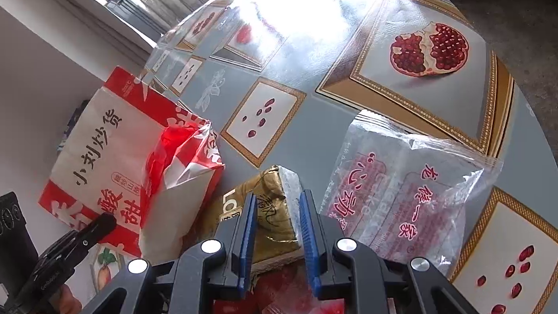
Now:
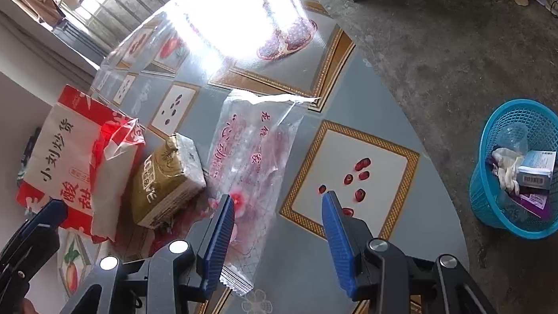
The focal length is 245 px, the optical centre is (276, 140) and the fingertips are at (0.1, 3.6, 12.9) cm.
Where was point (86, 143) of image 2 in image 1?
[137, 144]
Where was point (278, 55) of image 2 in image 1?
[425, 73]
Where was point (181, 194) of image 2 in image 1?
[283, 260]
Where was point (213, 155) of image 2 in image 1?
[332, 206]
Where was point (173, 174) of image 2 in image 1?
[278, 239]
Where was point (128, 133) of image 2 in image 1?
[200, 146]
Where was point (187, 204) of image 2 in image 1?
[283, 266]
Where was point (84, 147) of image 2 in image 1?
[133, 147]
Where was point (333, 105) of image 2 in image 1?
[504, 167]
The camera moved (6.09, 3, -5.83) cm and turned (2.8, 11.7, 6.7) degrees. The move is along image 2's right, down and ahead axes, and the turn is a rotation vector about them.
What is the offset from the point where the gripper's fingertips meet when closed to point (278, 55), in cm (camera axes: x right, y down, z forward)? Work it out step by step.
Same point in image 1: (425, 73)
Lens distortion: too large to triangulate
Estimated depth ≈ 21.1 cm
Right of the camera ≈ 0.2 cm
Down from the camera ≈ -7.6 cm
From the fingertips = (right, down, depth) - fingertips = (0.2, -7.6, 21.1) - (0.1, 3.6, 12.9) = (0.1, -11.2, 8.2) cm
Would closing now pinch that exact spot? no
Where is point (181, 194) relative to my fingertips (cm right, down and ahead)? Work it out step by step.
Same point in image 1: (283, 260)
Lens distortion: small
Corrected for the turn = (283, 260) rotated by (-2.8, -11.7, -6.7) degrees = (247, 278)
Parallax in y = 278 - 194 = 84 px
Pixels from centre = 278 - 140 = 138 px
Depth = (focal length · move down - pixels from centre · move ahead) / parallax = (245 · 3 - 138 · (-5.83)) / 84 = (735 - (-804.54)) / 84 = 1539.54 / 84 = 18.3 cm
Right of the camera ≈ -7.6 cm
Down from the camera ≈ 4.3 cm
From the fingertips = (right, down, depth) - fingertips = (-7.6, 4.3, 18.3) - (0.1, 3.6, 12.9) = (-7.7, 0.7, 5.4) cm
Would closing now pinch that exact spot? no
